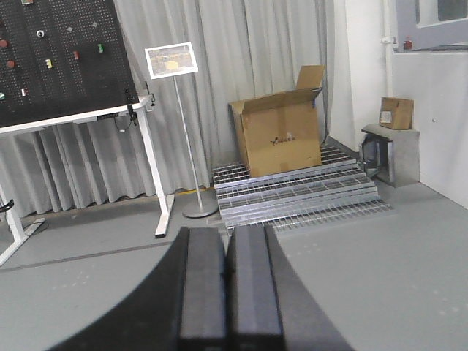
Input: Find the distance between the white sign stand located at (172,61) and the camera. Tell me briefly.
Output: 226.3 centimeters or so.
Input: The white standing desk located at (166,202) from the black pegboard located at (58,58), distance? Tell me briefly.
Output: 114.7 centimeters
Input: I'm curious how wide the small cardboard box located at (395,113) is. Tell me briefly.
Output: About 20.9 centimeters across.
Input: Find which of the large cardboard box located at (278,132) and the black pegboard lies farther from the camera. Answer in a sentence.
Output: The large cardboard box sits farther back.
